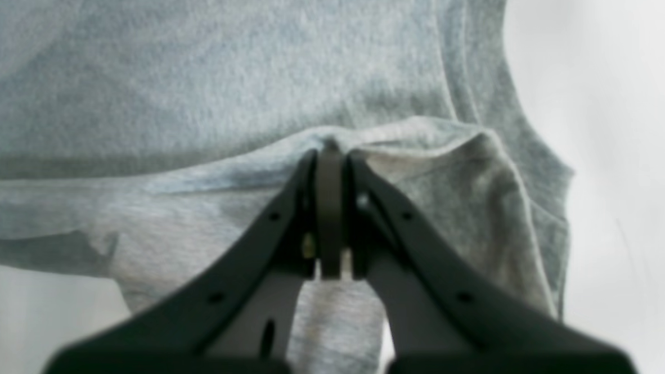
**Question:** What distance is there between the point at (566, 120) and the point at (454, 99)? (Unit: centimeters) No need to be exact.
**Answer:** 6

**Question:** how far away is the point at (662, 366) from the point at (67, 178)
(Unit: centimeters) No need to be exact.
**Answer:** 39

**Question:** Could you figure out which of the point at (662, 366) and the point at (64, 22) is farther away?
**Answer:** point at (64, 22)

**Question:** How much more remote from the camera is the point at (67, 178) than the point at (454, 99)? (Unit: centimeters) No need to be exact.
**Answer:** 9

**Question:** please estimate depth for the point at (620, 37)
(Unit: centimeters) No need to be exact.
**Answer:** 15

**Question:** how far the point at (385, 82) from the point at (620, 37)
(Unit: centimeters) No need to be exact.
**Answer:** 12

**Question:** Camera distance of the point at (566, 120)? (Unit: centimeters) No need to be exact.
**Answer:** 15

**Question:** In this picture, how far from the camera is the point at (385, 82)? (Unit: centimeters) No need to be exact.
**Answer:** 18

